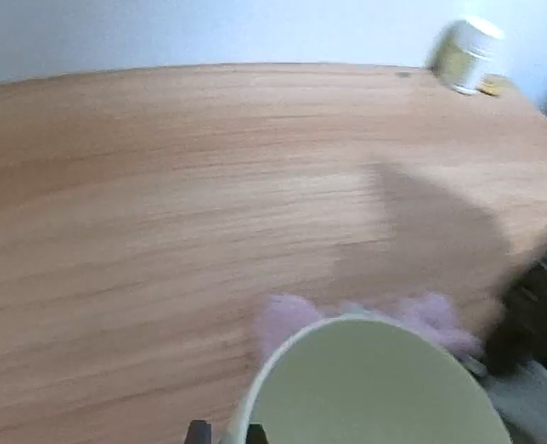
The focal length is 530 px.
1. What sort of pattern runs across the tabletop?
It has a streaky wood-grain pattern.
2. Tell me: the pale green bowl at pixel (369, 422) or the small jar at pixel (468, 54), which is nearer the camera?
the pale green bowl
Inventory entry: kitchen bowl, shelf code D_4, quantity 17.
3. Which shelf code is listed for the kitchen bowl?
The kitchen bowl's shelf code is D_4.
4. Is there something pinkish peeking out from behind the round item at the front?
Yes, there is.
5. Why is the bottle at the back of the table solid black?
It isn't black; the bottle at the back is mostly white.
